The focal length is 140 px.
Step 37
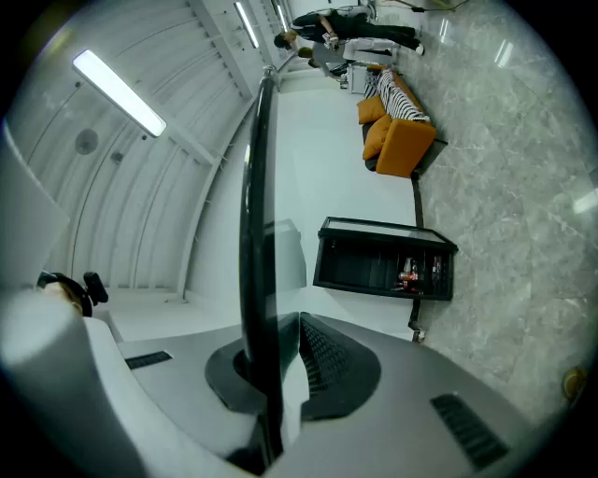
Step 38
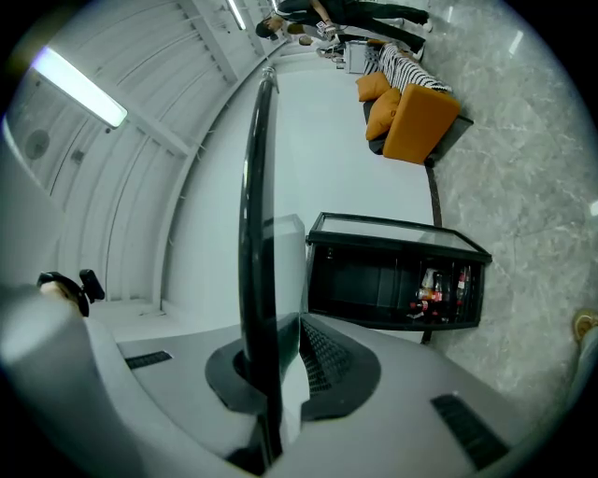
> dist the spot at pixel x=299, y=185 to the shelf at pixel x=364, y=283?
891 mm.
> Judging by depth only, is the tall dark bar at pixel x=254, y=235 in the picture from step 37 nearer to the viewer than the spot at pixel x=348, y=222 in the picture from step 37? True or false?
True.
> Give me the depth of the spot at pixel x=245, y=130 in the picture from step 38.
1401 mm.
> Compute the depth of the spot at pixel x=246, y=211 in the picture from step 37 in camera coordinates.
61 mm.
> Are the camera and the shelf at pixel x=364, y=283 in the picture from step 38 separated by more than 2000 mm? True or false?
False.
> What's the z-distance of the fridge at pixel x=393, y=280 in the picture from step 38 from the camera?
789 mm.
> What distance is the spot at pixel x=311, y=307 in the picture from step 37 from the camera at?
1243 mm.
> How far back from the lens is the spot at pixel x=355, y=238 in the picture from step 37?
878 mm.
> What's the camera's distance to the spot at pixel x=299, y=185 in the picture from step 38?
1115 mm.
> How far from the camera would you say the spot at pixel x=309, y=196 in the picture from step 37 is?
1457 mm.
